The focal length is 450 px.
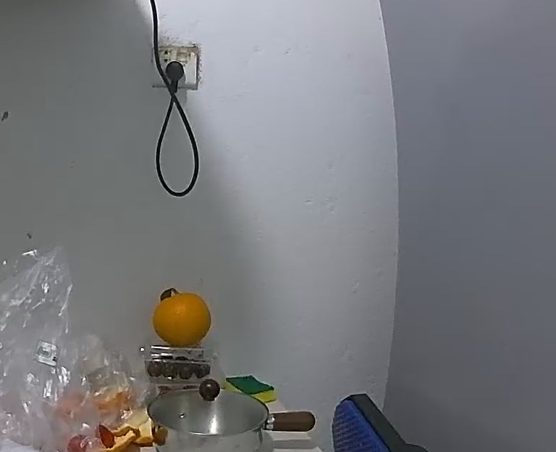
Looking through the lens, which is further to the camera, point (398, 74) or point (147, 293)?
point (147, 293)

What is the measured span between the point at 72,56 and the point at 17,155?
22.4 centimetres

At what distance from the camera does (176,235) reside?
2.668ft

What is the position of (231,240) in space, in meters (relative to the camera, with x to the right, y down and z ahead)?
(-0.088, 0.028, 0.846)

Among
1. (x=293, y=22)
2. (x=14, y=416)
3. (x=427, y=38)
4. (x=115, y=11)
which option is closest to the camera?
(x=14, y=416)

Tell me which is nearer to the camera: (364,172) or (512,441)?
(512,441)

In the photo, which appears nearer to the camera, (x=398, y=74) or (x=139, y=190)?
(x=398, y=74)

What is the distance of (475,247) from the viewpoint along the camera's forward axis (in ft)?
1.84

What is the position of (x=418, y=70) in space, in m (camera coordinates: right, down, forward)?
(0.234, -0.243, 0.661)

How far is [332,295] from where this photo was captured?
2.982ft

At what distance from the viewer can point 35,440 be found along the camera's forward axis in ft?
1.44

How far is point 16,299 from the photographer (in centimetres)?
48.1

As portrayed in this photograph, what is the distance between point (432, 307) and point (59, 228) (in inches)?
25.54

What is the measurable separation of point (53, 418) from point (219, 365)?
39.6 cm

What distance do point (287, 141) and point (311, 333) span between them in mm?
384

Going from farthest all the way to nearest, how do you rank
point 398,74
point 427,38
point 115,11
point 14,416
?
point 115,11
point 398,74
point 427,38
point 14,416

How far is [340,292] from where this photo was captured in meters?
0.92

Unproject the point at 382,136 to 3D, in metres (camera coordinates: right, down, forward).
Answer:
(0.237, -0.196, 0.961)

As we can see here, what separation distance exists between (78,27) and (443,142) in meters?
0.70

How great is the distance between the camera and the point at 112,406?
578mm

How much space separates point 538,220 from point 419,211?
23.1cm

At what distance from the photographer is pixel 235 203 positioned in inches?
33.51

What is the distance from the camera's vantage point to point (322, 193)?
908 mm
